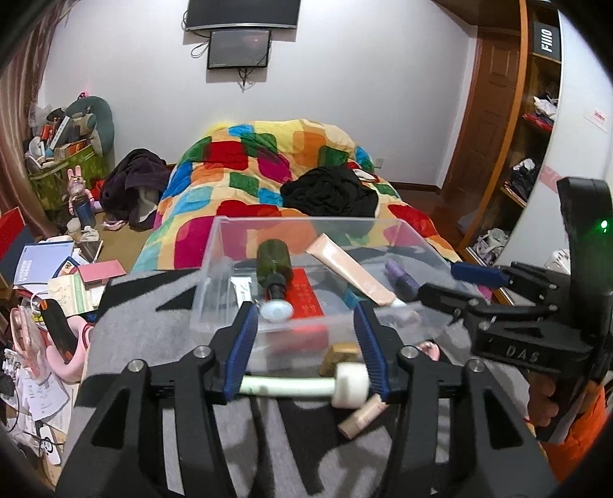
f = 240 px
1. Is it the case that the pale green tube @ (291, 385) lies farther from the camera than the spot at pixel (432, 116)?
no
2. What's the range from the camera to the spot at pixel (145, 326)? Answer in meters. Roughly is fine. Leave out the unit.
0.18
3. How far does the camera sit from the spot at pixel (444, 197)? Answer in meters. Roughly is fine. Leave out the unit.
2.06
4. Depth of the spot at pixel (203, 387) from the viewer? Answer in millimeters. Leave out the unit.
57
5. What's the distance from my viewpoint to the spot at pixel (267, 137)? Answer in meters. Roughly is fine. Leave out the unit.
0.77
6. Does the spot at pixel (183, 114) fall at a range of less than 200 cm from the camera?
yes
